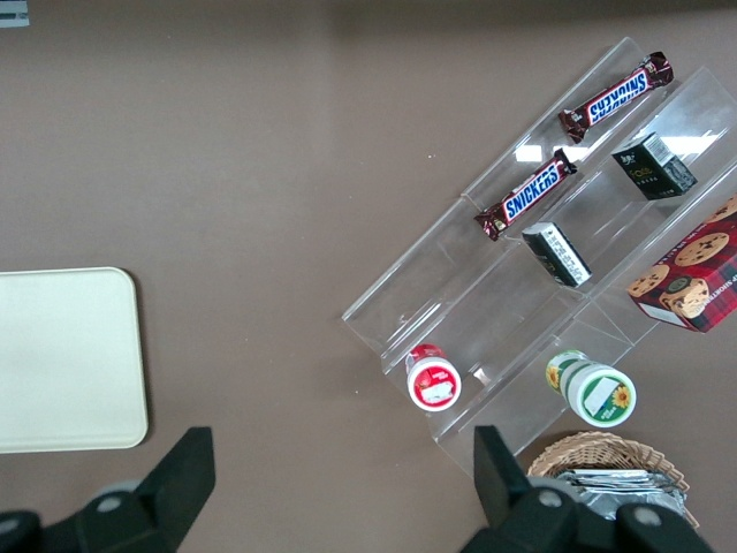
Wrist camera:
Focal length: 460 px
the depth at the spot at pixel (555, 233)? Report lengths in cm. ~46.0 cm
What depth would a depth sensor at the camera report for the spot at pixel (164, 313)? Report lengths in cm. ~61.5 cm
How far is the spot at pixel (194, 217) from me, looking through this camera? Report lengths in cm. ~60.3 cm
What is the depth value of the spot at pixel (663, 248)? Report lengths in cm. ~51.0 cm
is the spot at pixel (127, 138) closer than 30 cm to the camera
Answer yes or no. No
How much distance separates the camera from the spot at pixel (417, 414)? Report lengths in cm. ~62.6 cm
